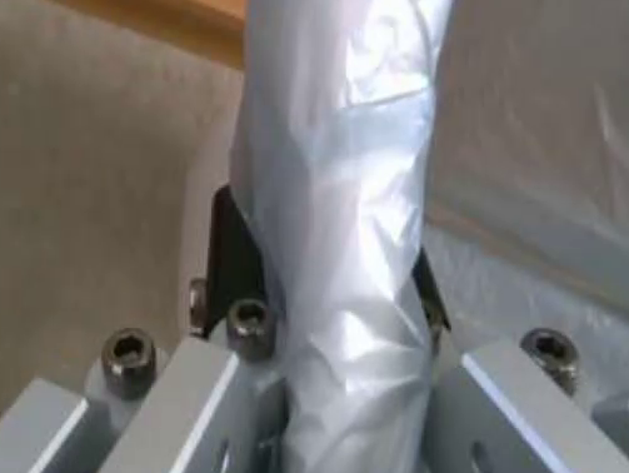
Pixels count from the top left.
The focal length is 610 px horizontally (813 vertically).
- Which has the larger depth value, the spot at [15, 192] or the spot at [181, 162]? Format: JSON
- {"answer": "spot at [181, 162]"}
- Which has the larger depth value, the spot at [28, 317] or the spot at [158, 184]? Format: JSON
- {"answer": "spot at [158, 184]"}
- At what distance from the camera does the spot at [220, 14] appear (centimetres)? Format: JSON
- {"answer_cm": 43.7}
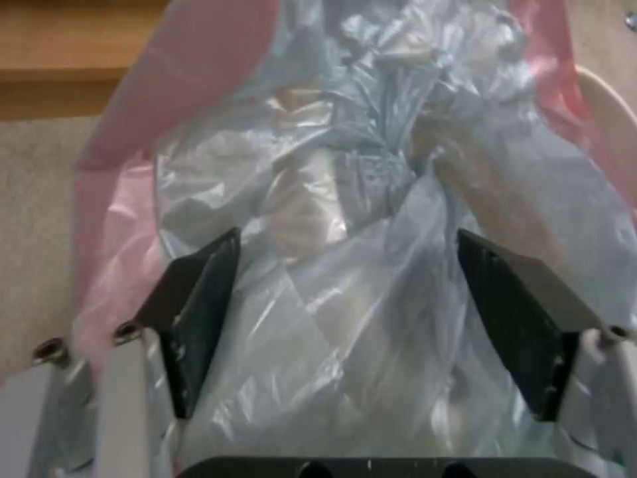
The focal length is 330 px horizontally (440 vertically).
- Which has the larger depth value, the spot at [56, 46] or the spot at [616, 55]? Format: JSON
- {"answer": "spot at [616, 55]"}
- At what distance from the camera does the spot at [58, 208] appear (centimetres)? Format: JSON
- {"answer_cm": 37.2}
